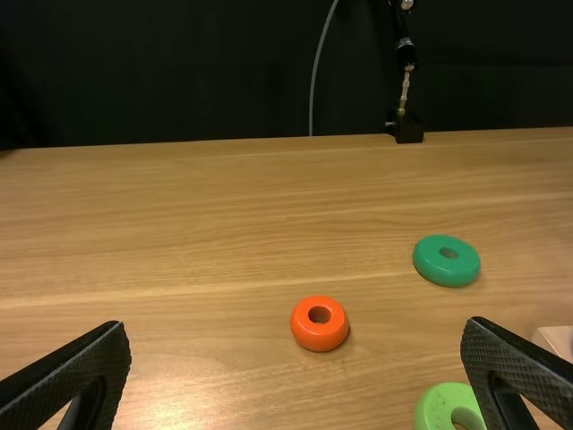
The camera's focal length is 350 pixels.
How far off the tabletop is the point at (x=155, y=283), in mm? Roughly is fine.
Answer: 0
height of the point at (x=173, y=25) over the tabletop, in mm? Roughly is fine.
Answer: 165
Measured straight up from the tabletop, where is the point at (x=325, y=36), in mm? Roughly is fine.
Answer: 145
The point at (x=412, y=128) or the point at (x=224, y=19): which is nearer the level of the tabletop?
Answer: point at (x=412, y=128)
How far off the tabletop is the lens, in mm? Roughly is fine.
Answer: 224
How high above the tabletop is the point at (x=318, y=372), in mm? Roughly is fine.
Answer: 0
